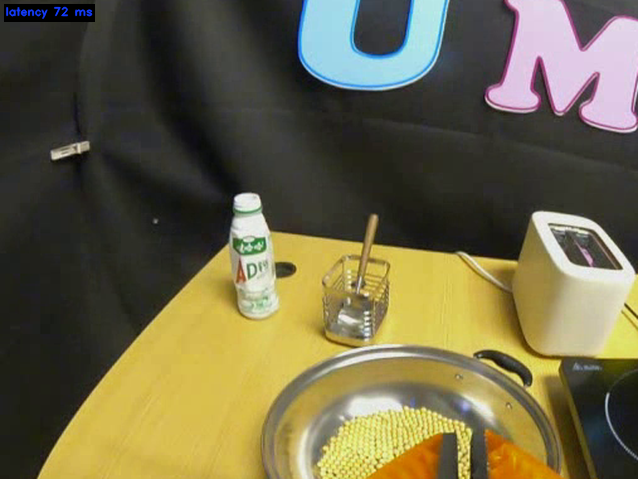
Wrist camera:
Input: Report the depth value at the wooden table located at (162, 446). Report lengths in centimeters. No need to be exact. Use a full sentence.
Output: The wooden table located at (162, 446) lies at roughly 39 cm from the camera.
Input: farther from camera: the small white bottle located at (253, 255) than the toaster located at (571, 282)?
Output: Yes
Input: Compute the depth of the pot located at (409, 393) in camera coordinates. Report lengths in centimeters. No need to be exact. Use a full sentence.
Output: The pot located at (409, 393) has a depth from the camera of 41 cm.
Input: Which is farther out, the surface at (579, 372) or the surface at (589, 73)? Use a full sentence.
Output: Of the surface at (579, 372) and the surface at (589, 73), the more remote from the camera is the surface at (589, 73).
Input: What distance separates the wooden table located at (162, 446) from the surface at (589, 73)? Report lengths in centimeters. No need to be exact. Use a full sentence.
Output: Taking depth into account, the wooden table located at (162, 446) and the surface at (589, 73) are 102 cm apart.
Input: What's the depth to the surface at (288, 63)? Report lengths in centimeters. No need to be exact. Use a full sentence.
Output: Measured from the camera, the surface at (288, 63) is 78 cm away.
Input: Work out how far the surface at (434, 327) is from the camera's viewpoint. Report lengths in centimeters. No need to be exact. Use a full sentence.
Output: As far as I can tell, the surface at (434, 327) is 59 cm from the camera.
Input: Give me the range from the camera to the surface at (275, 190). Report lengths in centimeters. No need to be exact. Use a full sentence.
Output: Measured from the camera, the surface at (275, 190) is 91 cm away.
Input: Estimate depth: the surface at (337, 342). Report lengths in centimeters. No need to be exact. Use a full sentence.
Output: The depth at the surface at (337, 342) is 57 cm.
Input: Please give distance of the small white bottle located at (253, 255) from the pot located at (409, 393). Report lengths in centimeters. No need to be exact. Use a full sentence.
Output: As the crow flies, the small white bottle located at (253, 255) to the pot located at (409, 393) is 30 cm.
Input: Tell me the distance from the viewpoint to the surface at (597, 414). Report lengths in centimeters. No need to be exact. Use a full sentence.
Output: Looking through the camera, the surface at (597, 414) is about 31 cm away.
